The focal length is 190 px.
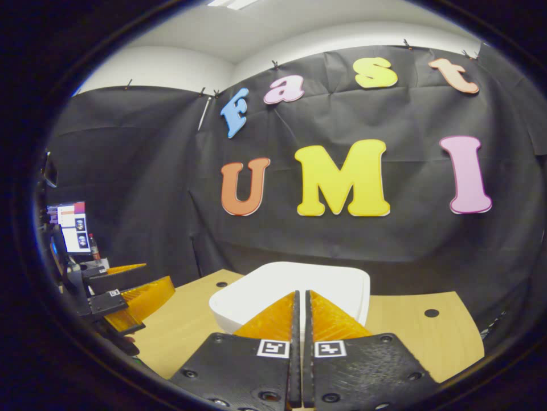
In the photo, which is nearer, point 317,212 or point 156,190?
point 317,212

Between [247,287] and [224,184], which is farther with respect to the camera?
[224,184]

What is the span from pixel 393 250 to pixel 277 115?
2.743 feet

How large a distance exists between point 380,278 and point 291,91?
104.1 centimetres

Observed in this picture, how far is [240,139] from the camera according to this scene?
93.3 centimetres

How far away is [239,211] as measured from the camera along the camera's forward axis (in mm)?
909

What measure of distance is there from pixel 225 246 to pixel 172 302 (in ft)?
1.59

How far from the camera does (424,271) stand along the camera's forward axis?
0.42m

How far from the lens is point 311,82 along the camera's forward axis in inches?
26.82

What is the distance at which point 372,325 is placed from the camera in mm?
372

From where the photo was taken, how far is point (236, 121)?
964 millimetres

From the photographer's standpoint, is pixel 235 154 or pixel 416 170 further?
pixel 235 154

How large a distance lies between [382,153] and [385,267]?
45.7 cm

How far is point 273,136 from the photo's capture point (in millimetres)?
799

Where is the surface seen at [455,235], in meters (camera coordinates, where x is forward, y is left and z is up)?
(0.348, -0.571, -0.105)

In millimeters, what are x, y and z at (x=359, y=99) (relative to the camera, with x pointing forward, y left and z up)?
(553, -320, 494)

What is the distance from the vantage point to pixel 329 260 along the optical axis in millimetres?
637
